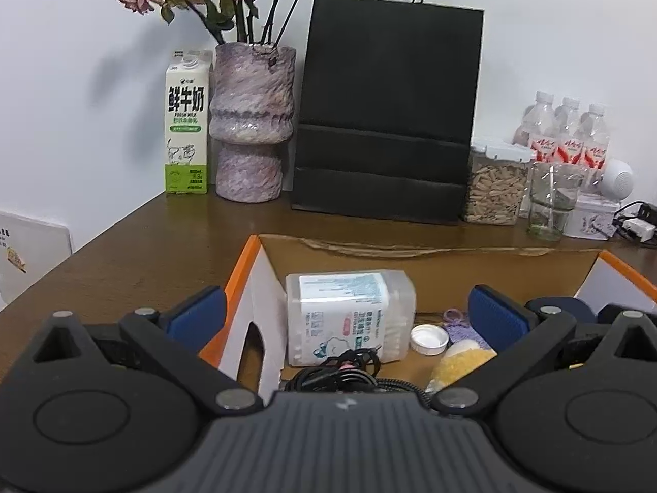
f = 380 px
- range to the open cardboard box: 30.6 cm
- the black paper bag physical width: 25.6 cm
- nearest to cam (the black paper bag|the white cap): the white cap
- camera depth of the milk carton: 56.3 cm
